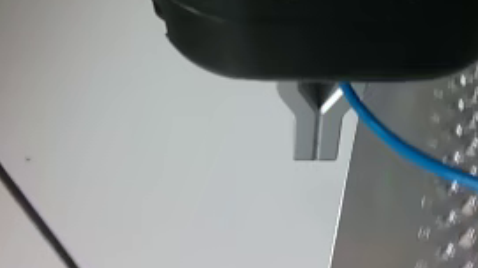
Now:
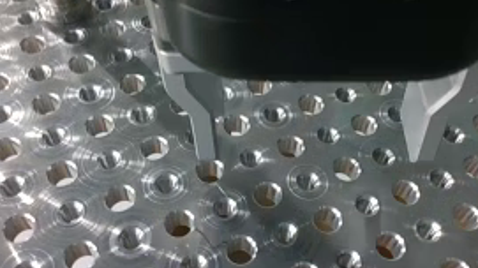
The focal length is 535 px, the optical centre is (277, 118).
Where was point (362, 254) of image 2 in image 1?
out of view
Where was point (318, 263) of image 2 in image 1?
out of view
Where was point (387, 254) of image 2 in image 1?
out of view
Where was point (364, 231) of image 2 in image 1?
out of view
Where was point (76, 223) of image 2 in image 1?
out of view
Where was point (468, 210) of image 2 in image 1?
out of view
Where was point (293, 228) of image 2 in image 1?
out of view
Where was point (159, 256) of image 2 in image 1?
out of view
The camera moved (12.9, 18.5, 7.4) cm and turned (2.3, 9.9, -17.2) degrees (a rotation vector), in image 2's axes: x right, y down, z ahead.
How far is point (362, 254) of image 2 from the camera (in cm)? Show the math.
Same point in image 1: out of view, so can't triangulate
Depth by eye ≈ 15.9 cm
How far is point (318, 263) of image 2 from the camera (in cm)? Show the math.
Same point in image 1: out of view, so can't triangulate
Depth by eye ≈ 15.6 cm
